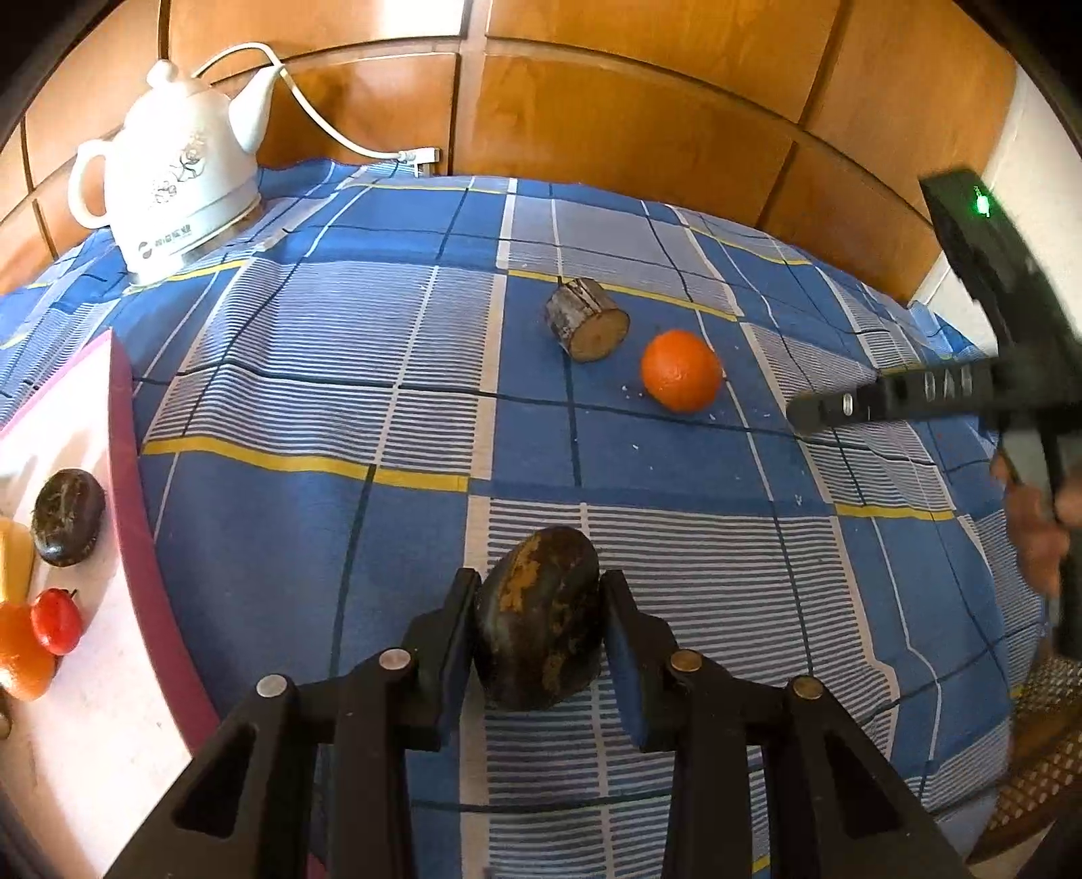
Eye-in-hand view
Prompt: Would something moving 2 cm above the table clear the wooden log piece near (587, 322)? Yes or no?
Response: no

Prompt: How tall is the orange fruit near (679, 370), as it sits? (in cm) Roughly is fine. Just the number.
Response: 3

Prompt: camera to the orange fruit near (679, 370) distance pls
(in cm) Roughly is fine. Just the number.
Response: 17

